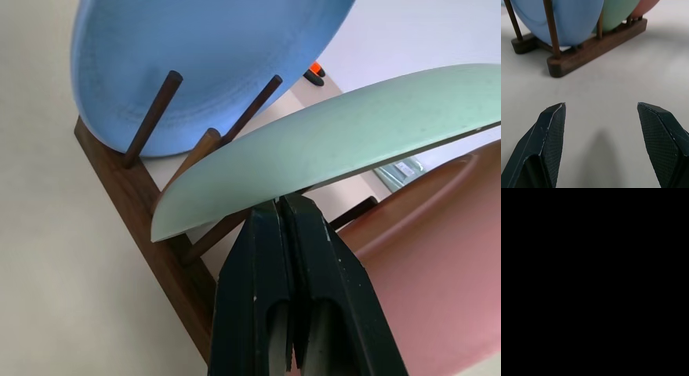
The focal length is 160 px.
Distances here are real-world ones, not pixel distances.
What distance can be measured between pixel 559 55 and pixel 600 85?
60 mm

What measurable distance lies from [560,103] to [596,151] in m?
0.046

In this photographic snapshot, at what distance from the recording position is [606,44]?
0.227m

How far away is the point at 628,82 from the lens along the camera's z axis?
179 millimetres

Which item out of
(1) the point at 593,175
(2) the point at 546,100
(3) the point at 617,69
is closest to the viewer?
(1) the point at 593,175

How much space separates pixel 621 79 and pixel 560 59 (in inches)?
2.94

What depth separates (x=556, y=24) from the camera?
6.20 inches

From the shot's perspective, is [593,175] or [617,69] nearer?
[593,175]

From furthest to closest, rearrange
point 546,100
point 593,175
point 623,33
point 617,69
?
point 623,33 > point 617,69 > point 546,100 > point 593,175

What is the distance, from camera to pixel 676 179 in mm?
64

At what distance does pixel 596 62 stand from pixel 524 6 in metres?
0.111

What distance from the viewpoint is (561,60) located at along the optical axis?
0.181 m

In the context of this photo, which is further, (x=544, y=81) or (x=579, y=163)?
(x=544, y=81)

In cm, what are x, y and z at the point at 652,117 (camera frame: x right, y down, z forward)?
(3.0, 1.2, 8.2)

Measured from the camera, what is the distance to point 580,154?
11.3 centimetres

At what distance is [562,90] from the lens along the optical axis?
0.170m

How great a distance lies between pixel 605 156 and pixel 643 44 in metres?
0.198

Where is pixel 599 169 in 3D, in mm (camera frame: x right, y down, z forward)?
(3, 52, 106)

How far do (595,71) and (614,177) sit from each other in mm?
126

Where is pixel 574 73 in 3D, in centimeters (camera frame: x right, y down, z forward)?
(-2.6, -2.6, 19.5)

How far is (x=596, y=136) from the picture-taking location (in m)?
0.126

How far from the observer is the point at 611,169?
106 mm
